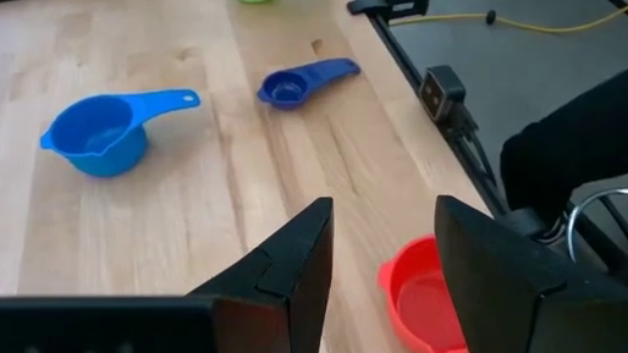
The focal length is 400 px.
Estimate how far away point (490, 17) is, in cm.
190.5
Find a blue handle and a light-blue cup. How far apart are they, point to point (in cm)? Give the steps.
Blue handle: at (155, 103), depth ≈ 40.0 cm
Light-blue cup: at (95, 133), depth ≈ 41.4 cm
Gap in the image plane ≈ 7.7 cm
Depth gap = 41.4 − 40.0 = 1.4 cm
Straight-line distance = √(gap in the image plane² + depth gap²) = √(7.7² + 1.4²) = 7.8 cm
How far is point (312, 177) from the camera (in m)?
0.399
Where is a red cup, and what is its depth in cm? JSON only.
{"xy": [424, 318], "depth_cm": 31.6}
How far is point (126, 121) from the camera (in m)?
0.417
